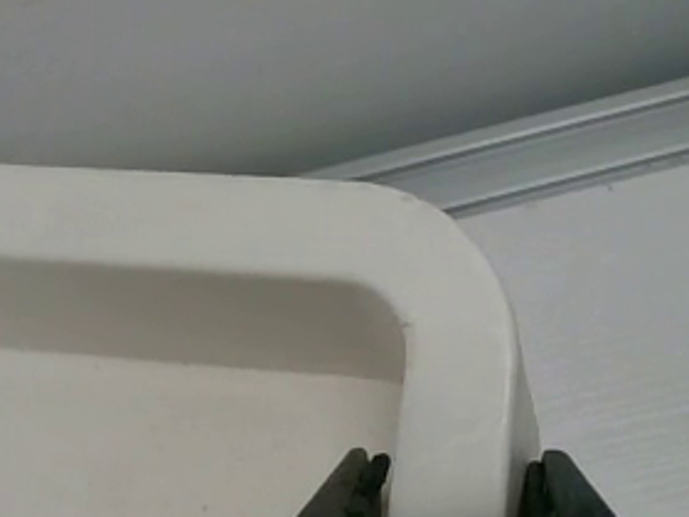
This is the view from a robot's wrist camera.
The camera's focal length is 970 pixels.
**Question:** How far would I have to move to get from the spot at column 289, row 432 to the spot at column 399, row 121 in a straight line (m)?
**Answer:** ~0.34 m

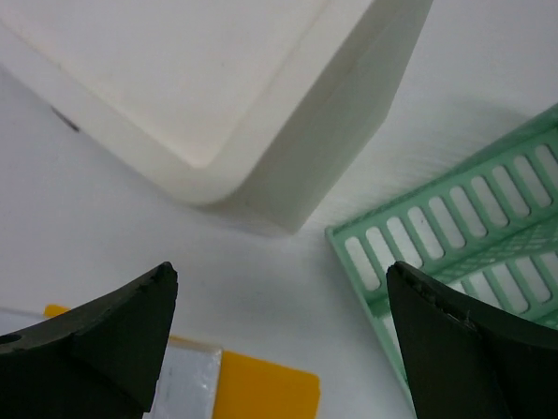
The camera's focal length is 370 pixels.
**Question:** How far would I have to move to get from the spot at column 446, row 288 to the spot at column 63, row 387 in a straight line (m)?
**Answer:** ~0.10 m

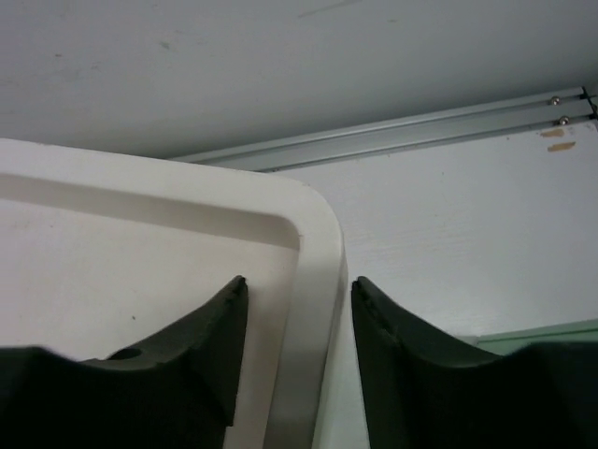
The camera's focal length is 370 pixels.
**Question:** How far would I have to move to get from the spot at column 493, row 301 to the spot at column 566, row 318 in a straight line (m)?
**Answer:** ~0.07 m

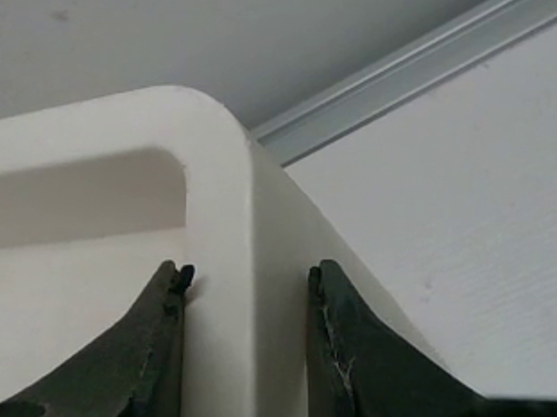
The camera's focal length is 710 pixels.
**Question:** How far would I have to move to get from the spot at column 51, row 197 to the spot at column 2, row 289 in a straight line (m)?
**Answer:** ~0.04 m

